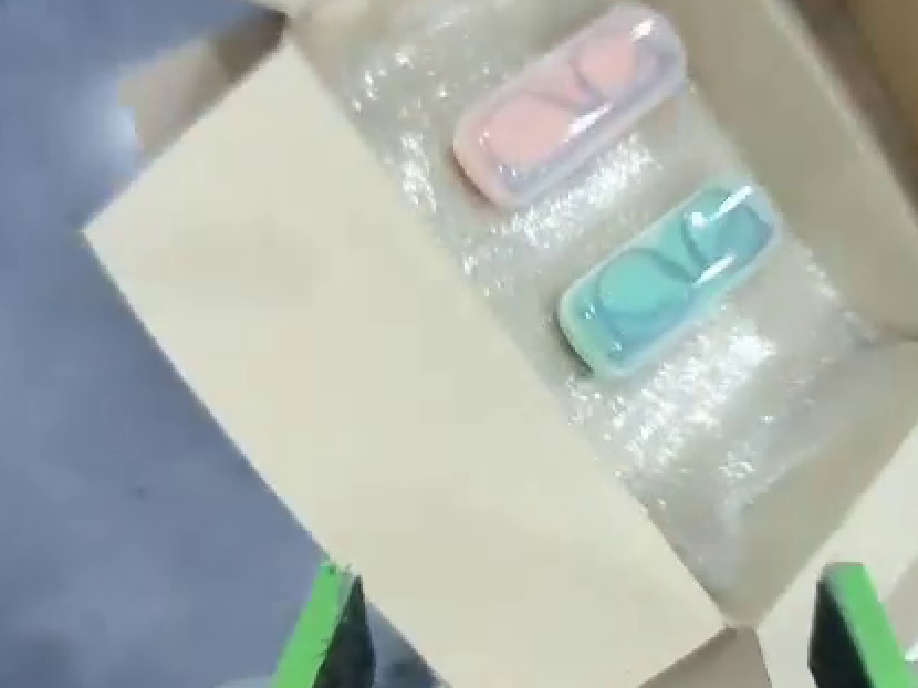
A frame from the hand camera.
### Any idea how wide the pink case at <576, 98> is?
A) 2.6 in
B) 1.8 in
A

